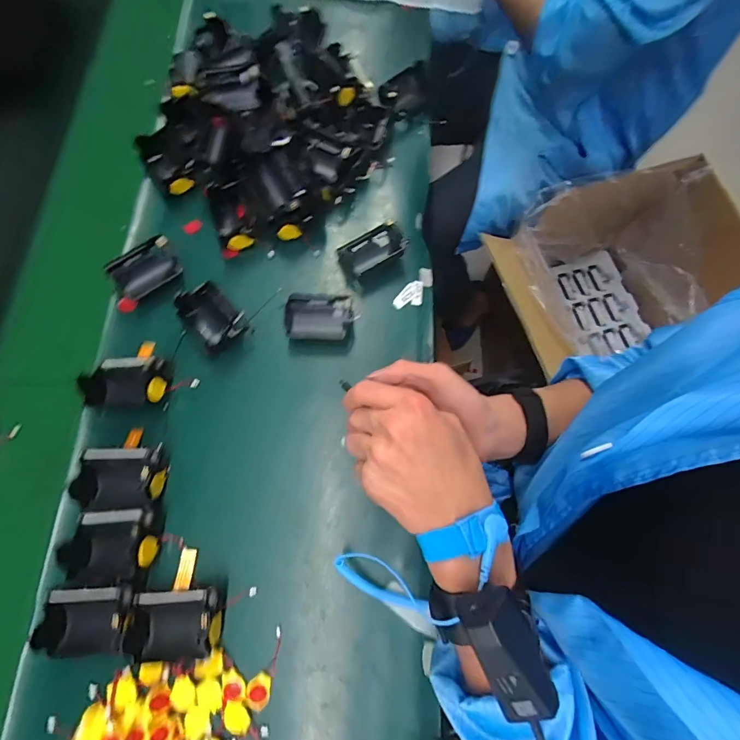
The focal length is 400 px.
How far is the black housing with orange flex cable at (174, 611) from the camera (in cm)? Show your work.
Opposite edges: (129, 616), (224, 615)
True size ~ 8.3 cm
Size in pixels = sqrt((224 - 129)**2 + (616 - 615)**2) = 95 px
Depth = focal length * true size / size in pixels = 400 * 8.3 / 95 = 34.9 cm
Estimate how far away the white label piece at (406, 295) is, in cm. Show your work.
Opposite edges: (393, 299), (423, 299)
True size ~ 3.4 cm
Size in pixels = 423 - 393 = 30 px
Depth = focal length * true size / size in pixels = 400 * 3.4 / 30 = 45.3 cm
